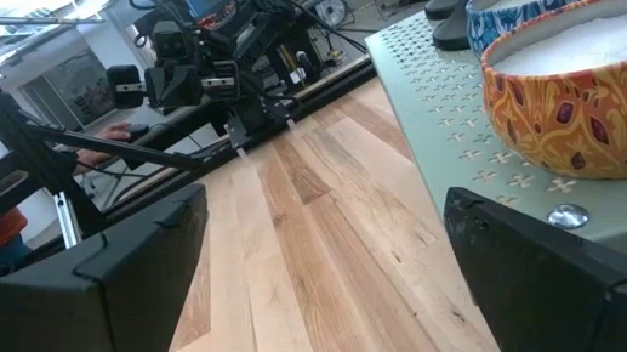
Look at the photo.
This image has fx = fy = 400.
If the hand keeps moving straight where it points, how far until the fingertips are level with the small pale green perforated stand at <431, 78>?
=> 13.1 centimeters
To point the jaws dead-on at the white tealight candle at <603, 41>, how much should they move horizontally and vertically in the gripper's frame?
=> 8.2 centimeters to the right, then 4.1 centimeters up
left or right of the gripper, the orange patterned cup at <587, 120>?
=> right
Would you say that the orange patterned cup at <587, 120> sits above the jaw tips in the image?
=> yes
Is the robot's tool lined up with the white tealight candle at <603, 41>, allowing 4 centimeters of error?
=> no
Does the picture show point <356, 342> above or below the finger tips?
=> below
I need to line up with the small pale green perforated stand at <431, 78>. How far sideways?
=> 7.2 centimeters to the right
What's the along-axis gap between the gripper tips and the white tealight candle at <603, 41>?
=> 2.2 centimeters
